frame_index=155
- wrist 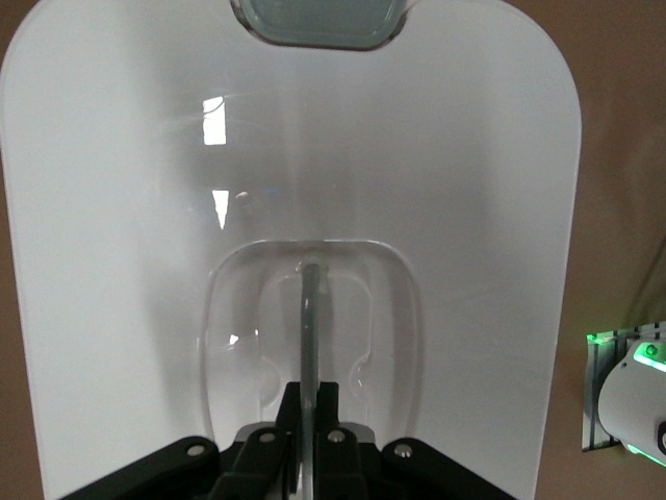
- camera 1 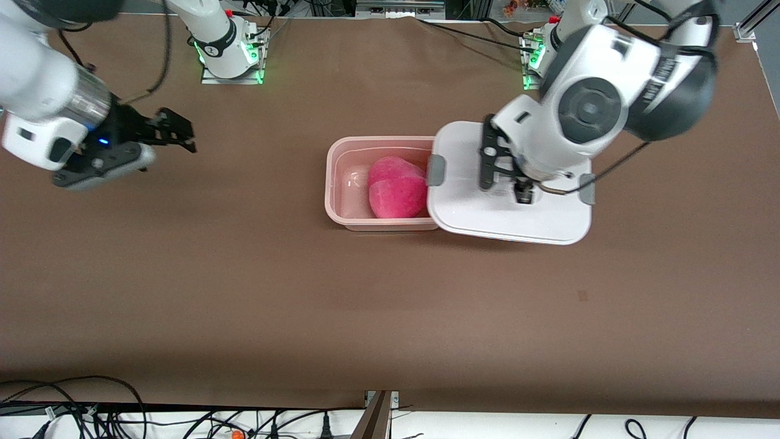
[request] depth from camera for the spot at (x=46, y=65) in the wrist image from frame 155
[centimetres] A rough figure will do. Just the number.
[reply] 18
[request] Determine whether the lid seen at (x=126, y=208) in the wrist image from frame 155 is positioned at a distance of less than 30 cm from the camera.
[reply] yep
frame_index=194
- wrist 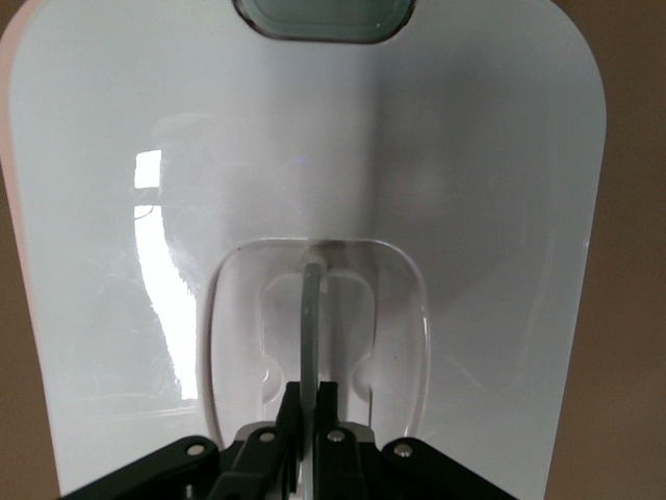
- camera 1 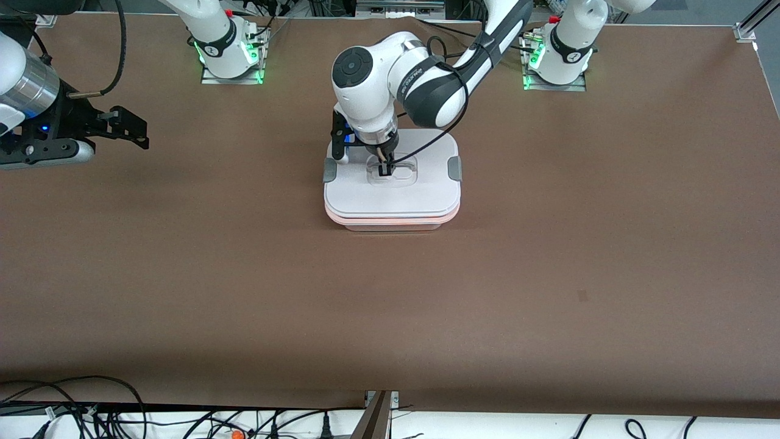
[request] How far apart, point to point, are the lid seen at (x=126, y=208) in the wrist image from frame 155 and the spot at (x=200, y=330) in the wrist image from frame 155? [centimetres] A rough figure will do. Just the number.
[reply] 7
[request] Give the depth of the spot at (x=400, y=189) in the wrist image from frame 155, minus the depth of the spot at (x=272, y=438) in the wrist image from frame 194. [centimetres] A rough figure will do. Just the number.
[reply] 11
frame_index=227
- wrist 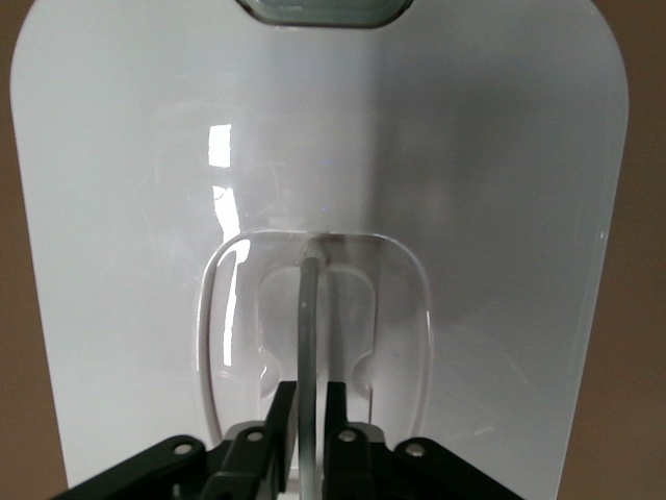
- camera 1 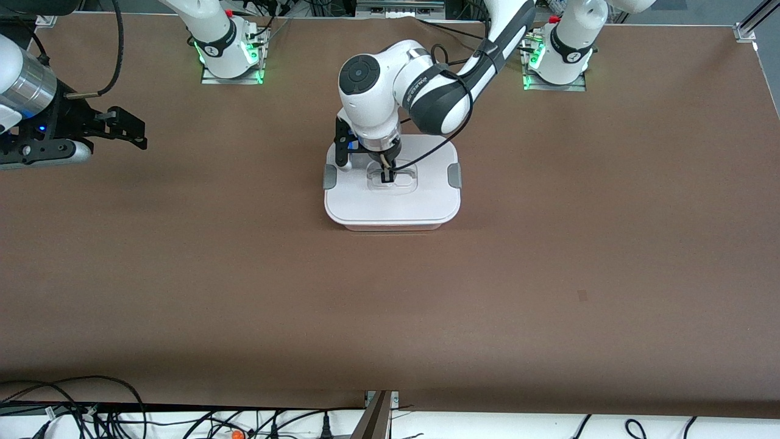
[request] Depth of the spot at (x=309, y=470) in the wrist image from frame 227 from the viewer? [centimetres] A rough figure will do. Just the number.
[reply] 15
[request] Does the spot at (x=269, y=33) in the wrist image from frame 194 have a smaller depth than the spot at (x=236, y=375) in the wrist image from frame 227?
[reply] yep
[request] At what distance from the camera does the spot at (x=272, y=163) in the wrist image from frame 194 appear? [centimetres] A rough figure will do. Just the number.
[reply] 19
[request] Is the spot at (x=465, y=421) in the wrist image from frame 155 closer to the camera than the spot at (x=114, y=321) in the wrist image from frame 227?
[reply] nope
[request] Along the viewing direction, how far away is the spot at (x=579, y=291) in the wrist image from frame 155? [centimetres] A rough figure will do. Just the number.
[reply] 49
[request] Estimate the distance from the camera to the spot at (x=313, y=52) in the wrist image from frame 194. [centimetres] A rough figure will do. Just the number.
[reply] 18
